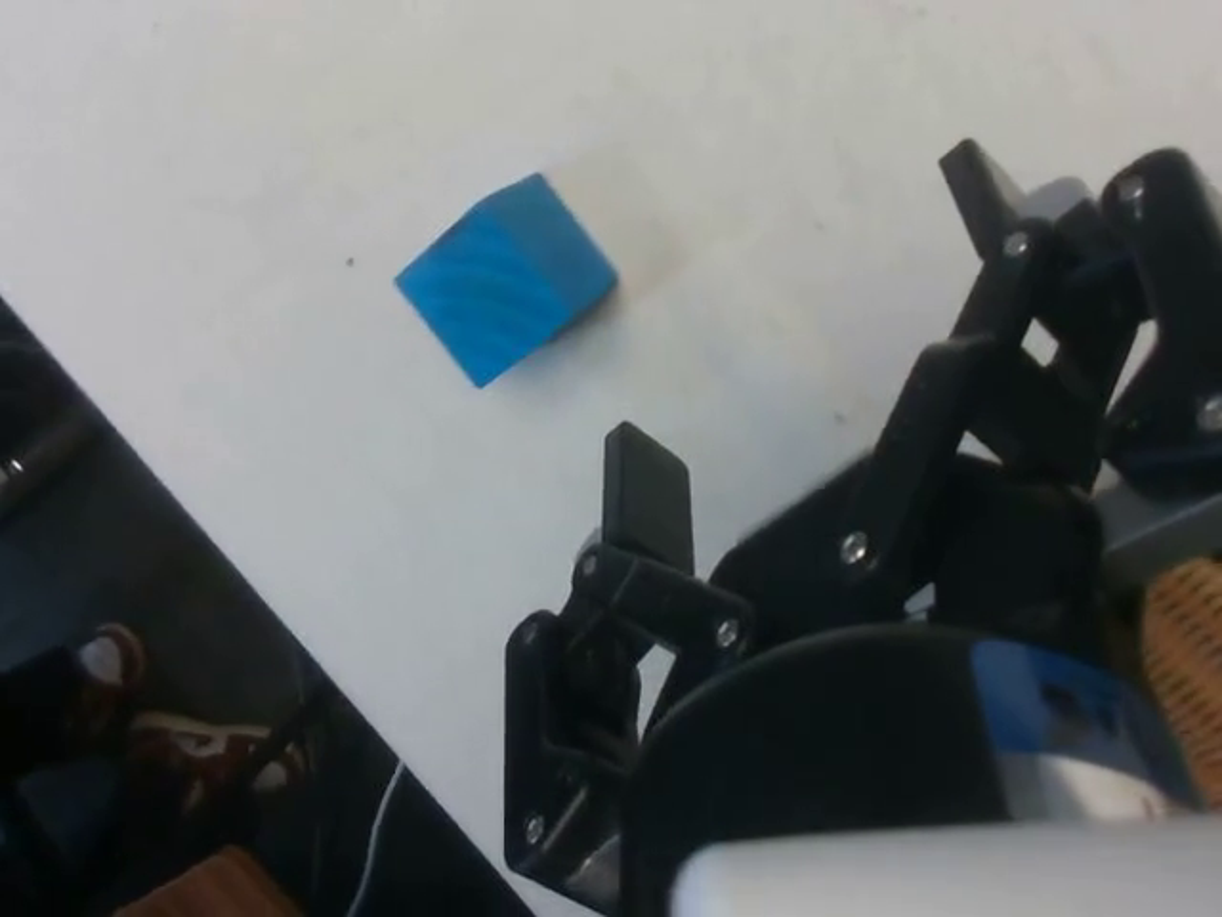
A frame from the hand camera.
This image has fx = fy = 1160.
Quick check: width of the blue block at (x=516, y=268)?
1. 1.1 inches 2. 1.7 inches 3. 3.9 inches 4. 2.6 inches
4
